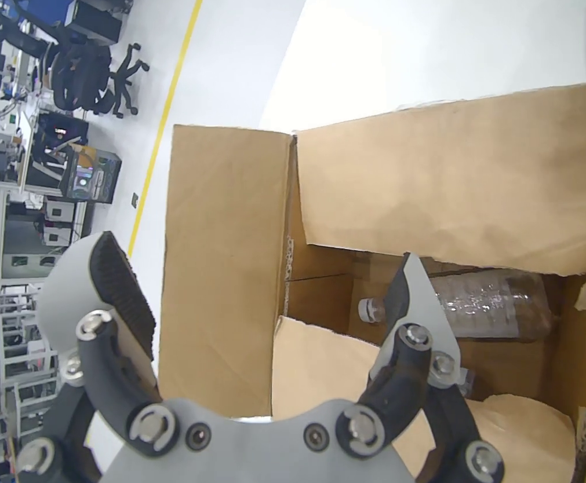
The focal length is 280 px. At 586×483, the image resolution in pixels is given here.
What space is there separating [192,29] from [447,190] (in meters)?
2.350

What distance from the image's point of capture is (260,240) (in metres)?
0.277

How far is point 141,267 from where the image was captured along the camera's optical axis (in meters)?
2.114

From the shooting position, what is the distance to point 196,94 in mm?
1775

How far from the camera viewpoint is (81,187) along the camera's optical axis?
2.361 meters

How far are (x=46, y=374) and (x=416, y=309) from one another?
5.343 m

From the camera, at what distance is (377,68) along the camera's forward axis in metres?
0.404

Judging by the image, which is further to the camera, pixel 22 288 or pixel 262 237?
pixel 22 288

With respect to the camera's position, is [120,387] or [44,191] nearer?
[120,387]

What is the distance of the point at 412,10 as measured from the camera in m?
0.376

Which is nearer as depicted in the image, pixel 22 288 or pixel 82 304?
pixel 82 304

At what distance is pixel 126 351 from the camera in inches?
3.09

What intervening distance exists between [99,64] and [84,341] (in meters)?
3.007

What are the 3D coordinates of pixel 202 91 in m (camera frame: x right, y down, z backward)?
(-0.586, -0.981, -1.737)

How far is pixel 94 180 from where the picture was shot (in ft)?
7.875

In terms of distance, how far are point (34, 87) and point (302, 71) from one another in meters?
4.694

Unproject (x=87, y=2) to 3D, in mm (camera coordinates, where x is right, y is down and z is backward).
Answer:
(-2080, -2469, -2436)

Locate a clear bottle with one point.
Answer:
(486, 304)
